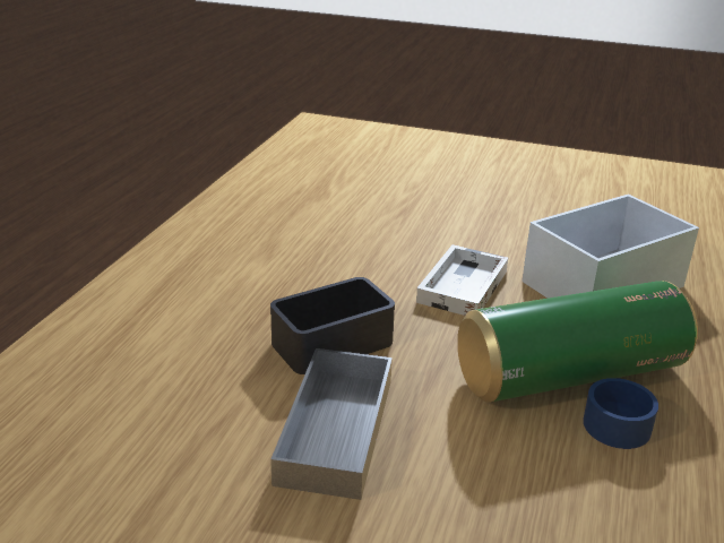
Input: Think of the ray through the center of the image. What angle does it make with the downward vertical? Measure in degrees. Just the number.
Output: 60
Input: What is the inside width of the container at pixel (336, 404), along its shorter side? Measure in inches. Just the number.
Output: 1.6
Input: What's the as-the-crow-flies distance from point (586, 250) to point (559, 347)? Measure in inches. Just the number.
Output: 7.3
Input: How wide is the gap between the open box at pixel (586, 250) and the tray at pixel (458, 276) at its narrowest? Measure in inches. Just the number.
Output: 0.5
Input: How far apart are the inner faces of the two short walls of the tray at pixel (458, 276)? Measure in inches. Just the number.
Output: 2.5
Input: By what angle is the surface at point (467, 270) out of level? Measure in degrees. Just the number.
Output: 0
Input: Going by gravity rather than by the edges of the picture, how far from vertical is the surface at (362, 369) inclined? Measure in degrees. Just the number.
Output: 0
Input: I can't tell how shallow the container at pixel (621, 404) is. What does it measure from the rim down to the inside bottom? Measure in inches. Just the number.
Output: 0.6
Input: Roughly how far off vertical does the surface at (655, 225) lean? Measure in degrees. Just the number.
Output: 0
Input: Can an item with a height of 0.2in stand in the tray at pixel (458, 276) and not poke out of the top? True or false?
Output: True.
